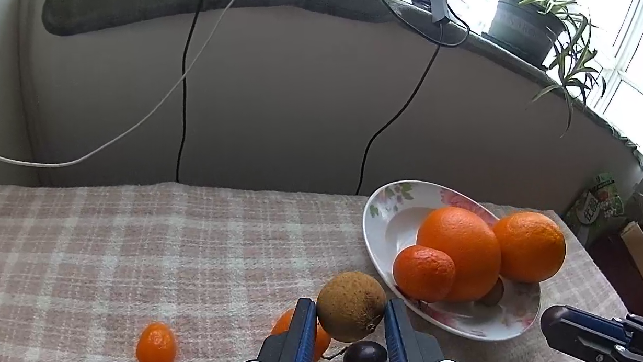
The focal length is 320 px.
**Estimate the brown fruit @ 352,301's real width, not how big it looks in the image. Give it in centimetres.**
Around 2.7 cm.

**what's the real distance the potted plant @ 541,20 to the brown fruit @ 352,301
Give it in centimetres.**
Around 58.7 cm.

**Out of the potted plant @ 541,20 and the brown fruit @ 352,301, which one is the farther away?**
The potted plant.

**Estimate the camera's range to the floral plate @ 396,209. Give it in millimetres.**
Around 292 mm.

